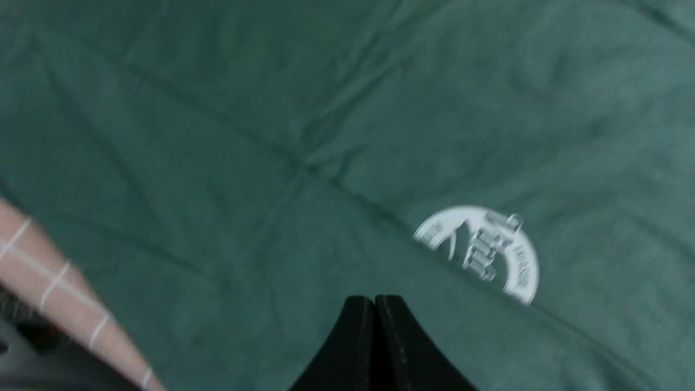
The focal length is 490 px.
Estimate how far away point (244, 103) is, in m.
0.357
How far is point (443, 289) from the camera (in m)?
0.311
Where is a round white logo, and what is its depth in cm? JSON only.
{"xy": [498, 238], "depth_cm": 31.6}
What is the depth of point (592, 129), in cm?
32.7
